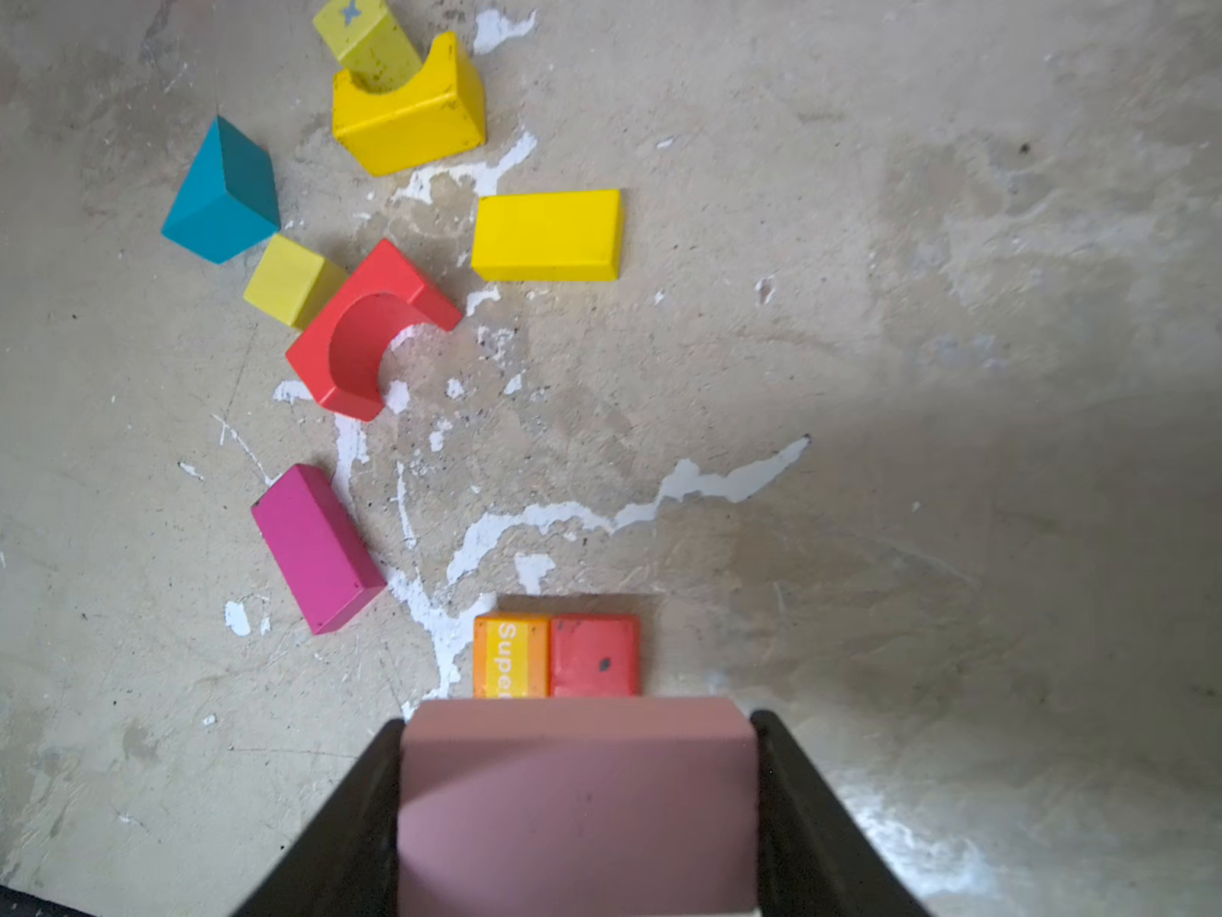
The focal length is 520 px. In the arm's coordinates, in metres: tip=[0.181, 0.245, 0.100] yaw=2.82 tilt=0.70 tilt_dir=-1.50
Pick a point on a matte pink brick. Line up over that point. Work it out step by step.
Matte pink brick: pixel (578, 801)
Going straight down, the gripper lands at: (563, 751)
Offset right in the image ≈ 0.007 m
Offset up in the image ≈ 0.000 m
Image right, in the arm's axes = (cos(yaw), sin(yaw)) = (cos(2.82), sin(2.82)) = (-0.949, 0.316)
Image up, in the arm's axes = (-sin(yaw), cos(yaw)) = (-0.316, -0.949)
Move = offset right × image right + offset up × image up = 0.007 × (-0.949, 0.316) + 0.000 × (-0.316, -0.949) = (-0.007, 0.002) m
Goal = tip + move = (0.181, 0.245) + (-0.007, 0.002) = (0.174, 0.247) m
Distance to move = √((-0.007)² + 0.002²) = 0.007 m
Lined up already (within 0.02 m)? 0.007 < 0.02, so yes
